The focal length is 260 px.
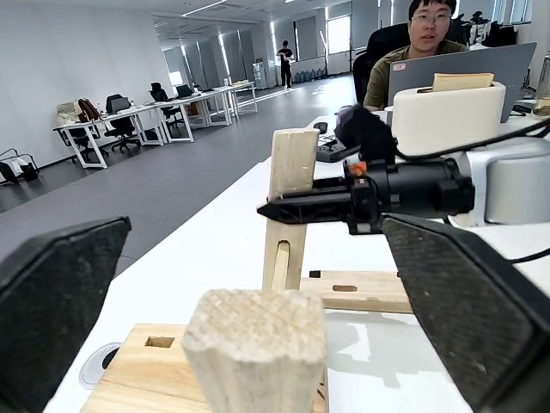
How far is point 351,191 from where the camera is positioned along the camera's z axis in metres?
0.209

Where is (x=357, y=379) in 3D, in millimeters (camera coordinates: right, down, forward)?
(88, 170, 278)

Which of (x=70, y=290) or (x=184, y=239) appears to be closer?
(x=70, y=290)

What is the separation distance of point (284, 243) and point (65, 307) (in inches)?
6.96

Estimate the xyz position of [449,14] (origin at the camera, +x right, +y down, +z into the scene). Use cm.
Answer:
(69.9, -82.0, 102.9)

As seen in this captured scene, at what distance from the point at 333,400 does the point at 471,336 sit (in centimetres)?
26.3

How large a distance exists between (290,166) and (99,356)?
36.9 cm

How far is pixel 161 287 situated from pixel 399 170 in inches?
16.86

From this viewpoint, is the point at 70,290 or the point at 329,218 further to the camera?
the point at 329,218

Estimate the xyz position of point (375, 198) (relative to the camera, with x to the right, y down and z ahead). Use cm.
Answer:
(8.0, -1.7, 20.6)

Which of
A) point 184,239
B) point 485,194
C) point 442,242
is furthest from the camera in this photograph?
point 184,239

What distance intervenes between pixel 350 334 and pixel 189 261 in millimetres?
339

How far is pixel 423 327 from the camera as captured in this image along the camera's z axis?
0.074 m

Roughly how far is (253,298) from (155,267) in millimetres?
511

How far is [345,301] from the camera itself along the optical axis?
35.0 cm

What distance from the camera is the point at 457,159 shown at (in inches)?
8.17

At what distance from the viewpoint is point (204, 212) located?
0.730 metres

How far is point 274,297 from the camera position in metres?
0.076

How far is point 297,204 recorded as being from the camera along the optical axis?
0.710 ft

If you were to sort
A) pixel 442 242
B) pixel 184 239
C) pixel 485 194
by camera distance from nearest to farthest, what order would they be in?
pixel 442 242, pixel 485 194, pixel 184 239

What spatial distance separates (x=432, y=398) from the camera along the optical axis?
0.822 feet

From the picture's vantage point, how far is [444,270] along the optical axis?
0.064 metres
